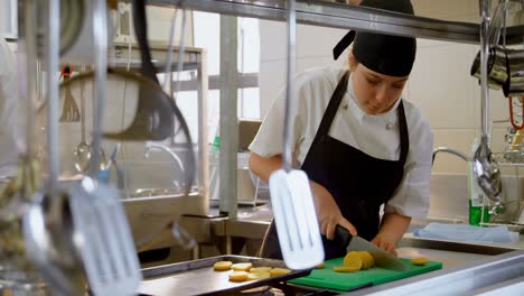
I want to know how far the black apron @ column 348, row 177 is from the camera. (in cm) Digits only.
363.6
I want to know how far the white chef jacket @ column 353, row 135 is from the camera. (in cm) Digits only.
363.4
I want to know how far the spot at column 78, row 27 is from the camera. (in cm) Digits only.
186.9
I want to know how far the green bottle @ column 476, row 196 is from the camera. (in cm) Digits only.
424.2
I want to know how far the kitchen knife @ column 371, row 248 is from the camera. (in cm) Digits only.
319.2
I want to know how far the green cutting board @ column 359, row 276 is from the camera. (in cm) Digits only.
299.0
